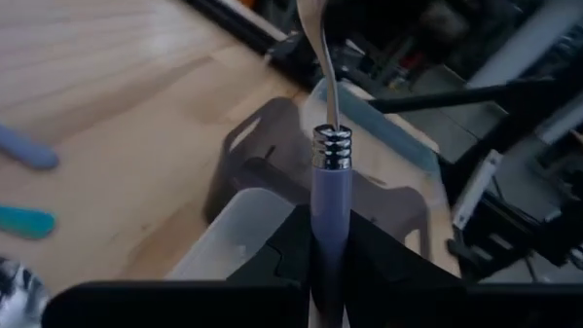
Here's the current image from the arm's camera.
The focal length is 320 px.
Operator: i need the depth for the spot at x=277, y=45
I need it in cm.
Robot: Its depth is about 59.4 centimeters.
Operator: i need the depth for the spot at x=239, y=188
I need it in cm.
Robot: Its depth is about 24.6 centimeters.
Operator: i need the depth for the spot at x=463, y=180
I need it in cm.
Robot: Its depth is about 56.5 centimeters.
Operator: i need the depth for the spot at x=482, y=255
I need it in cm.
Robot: Its depth is about 62.9 centimeters.
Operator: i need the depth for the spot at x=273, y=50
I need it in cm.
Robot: Its depth is about 57.9 centimeters.
